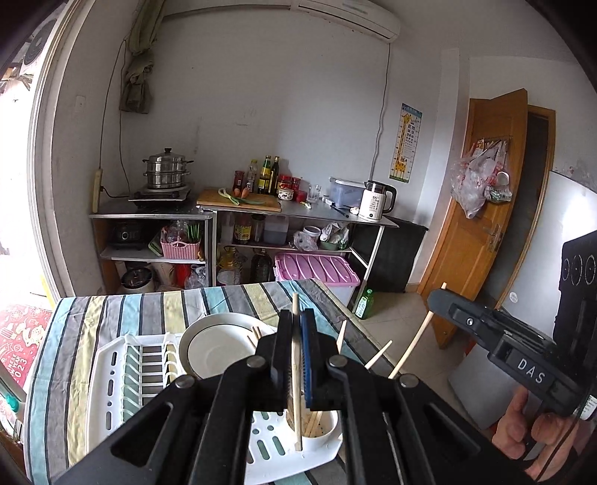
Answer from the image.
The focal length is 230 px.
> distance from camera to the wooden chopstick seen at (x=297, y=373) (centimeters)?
I'd estimate 11 centimeters.
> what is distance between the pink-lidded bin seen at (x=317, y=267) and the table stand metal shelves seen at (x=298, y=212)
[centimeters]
I get 45 centimeters.
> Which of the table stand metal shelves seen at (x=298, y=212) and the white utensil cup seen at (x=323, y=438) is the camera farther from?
Farther: the table stand metal shelves
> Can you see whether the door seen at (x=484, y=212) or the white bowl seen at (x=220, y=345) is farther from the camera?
Looks like the door.
